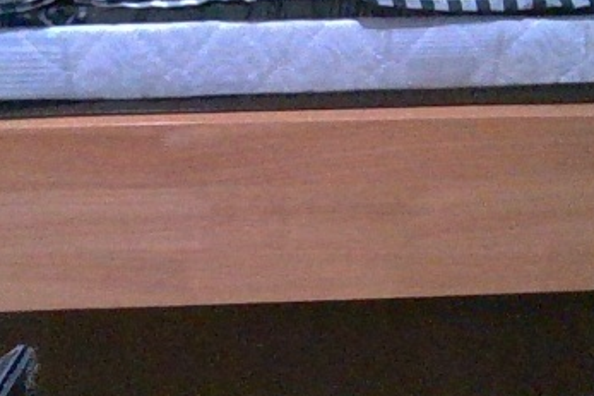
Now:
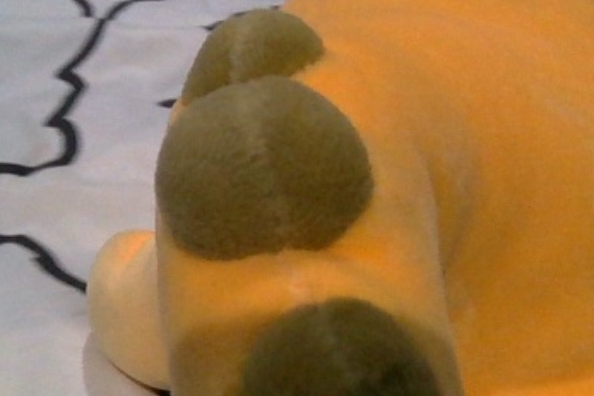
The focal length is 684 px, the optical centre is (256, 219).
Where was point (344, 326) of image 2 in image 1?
moved
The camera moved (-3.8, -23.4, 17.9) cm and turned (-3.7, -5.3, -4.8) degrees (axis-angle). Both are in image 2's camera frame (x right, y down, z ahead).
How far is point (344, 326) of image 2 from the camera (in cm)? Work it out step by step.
Match in image 1: it moved, so can't triangulate
Estimated depth ≈ 6.5 cm
